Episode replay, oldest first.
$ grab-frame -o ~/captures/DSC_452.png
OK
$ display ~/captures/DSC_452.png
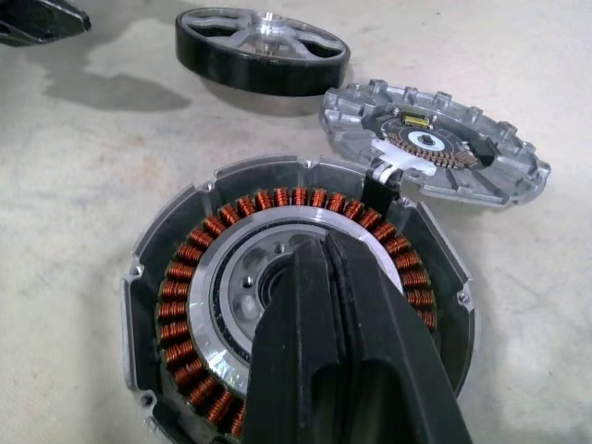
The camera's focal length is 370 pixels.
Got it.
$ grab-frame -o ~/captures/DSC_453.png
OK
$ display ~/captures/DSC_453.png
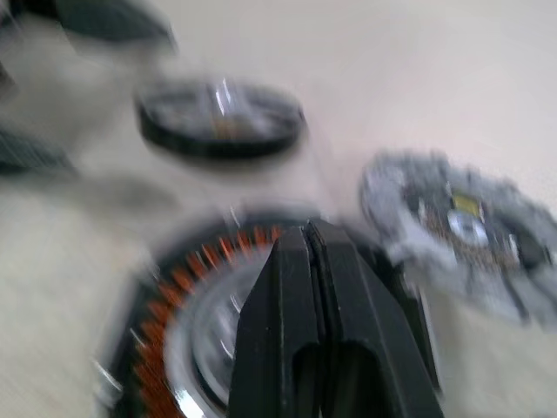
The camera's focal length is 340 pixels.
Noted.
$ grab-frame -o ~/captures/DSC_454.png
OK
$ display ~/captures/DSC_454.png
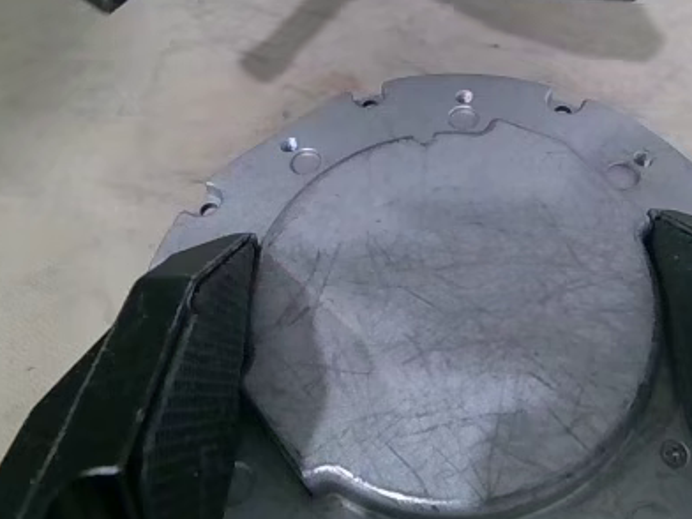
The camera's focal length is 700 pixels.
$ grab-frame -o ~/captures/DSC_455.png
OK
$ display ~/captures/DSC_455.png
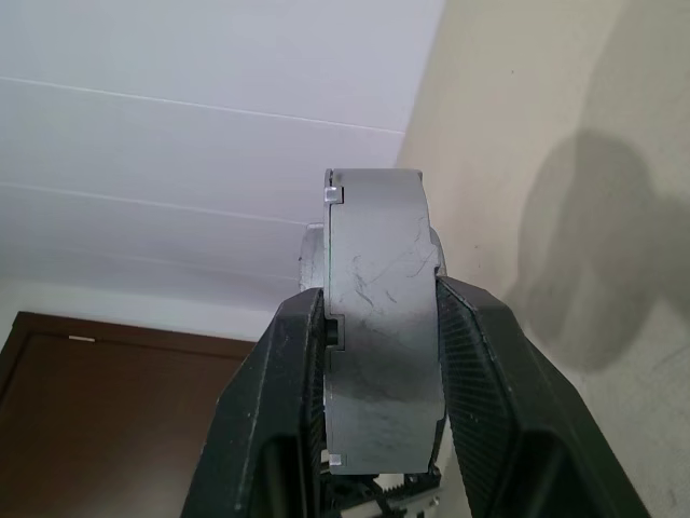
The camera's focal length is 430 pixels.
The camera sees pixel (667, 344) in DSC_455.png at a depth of 106 millimeters.
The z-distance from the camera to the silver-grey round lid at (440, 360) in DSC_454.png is 95 millimeters.
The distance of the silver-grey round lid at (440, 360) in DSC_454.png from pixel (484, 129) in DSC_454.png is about 40 millimeters.
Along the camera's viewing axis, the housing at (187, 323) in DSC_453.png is 110 millimeters out.
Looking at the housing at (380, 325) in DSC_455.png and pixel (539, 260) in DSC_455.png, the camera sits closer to the housing at (380, 325) in DSC_455.png.
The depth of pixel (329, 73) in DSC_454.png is 152 millimeters.
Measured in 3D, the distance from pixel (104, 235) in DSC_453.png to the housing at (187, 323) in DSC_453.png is 75 millimeters.
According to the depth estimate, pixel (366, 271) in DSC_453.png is 72 millimeters from the camera.
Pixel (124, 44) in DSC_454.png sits 165 millimeters from the camera.
